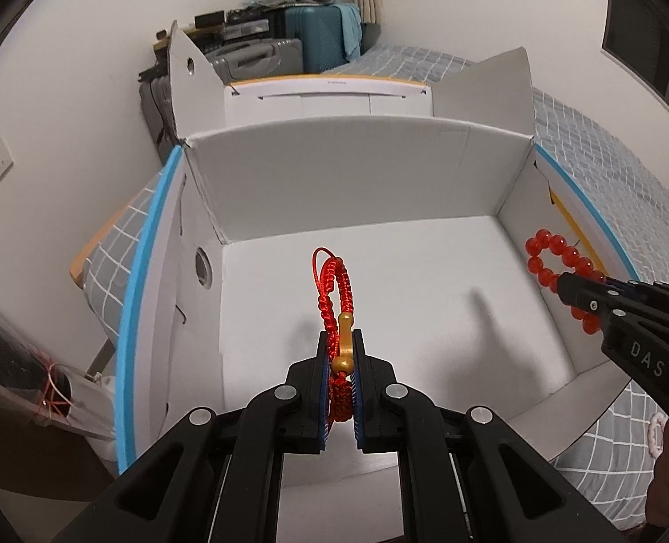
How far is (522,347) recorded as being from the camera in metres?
0.204

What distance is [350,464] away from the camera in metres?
0.157

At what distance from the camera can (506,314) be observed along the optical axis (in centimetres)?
22.4

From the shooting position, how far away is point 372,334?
0.214 m

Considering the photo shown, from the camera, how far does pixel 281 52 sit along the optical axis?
0.576 m

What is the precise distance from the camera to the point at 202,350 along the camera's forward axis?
165mm

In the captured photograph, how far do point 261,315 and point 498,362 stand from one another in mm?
208

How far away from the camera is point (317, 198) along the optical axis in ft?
0.779

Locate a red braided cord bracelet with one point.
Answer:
[336, 295]

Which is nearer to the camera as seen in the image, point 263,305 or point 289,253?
point 263,305

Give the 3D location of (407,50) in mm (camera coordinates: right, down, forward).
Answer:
(295, -909, 819)

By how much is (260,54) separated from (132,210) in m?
0.546

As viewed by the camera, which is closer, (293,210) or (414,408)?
(414,408)

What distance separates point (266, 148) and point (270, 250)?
3.96 inches

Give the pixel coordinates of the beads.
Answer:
(550, 255)

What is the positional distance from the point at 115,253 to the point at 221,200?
0.184 metres

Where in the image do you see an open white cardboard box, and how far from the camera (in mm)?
(341,192), 238 mm

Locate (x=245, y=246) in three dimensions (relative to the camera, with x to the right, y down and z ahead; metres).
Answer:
(-0.088, -0.025, 0.259)

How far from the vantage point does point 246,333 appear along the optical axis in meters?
0.210
